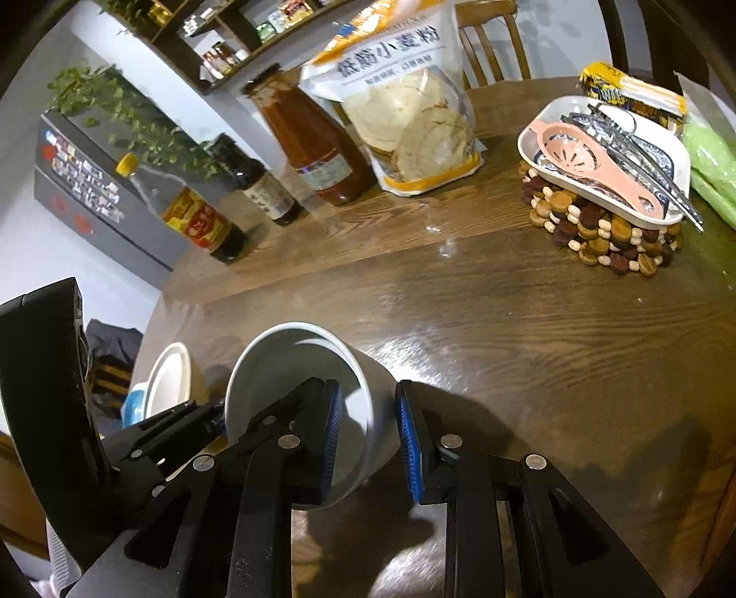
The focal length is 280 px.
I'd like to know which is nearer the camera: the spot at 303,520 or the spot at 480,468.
The spot at 480,468.
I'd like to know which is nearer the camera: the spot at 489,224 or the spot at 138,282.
The spot at 489,224.
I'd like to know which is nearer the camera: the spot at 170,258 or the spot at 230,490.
The spot at 230,490.
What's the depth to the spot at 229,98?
Approx. 96.0 cm.
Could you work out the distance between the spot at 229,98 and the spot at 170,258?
Approx. 89.9 cm.
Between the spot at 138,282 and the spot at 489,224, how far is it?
Approx. 213.7 cm.
